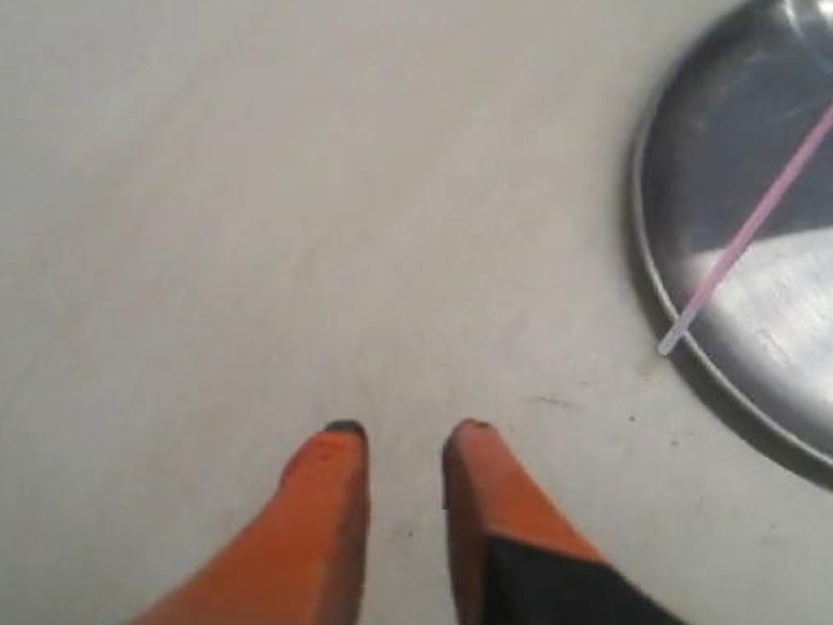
### Looking at the image, how far left or right of the fingertips is the plate seen at (809,332) (inches)? Round it. Tell me briefly.
About 7 inches right.

### What's the approach distance from the fingertips to the plate seen at (809,332) (inches)? Round it. Tell me briefly.
8 inches in the pointing direction.

